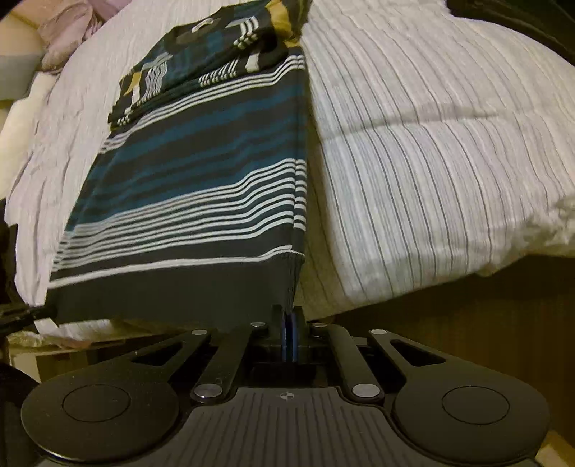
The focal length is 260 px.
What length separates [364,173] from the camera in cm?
29.1

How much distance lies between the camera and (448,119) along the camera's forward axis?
0.270 m

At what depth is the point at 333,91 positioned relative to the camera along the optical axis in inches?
12.47

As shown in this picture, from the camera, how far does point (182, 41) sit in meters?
0.428

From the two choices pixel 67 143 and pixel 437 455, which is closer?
pixel 437 455

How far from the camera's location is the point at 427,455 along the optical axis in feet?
0.111

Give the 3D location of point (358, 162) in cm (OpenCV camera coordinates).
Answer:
(8.9, -10.2, 29.5)

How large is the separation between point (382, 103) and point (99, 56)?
0.982 meters

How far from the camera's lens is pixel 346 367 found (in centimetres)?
6.7

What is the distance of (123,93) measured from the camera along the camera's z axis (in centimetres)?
46.7

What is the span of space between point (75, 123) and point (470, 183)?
0.936 metres

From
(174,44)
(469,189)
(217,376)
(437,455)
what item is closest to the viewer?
(437,455)

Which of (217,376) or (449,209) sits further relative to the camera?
(449,209)

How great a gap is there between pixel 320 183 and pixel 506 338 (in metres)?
0.810

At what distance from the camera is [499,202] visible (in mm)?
241

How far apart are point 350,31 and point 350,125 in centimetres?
20.4

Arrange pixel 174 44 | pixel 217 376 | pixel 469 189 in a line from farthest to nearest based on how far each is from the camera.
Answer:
pixel 174 44
pixel 469 189
pixel 217 376

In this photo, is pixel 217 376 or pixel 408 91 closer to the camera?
pixel 217 376

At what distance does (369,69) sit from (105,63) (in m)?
0.821

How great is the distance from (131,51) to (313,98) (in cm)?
62.9

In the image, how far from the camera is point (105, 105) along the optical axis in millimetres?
508

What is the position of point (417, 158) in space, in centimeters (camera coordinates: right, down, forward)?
(15.8, -10.6, 27.5)

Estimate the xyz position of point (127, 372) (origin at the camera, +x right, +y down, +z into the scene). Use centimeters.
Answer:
(-4.2, 3.4, 5.9)
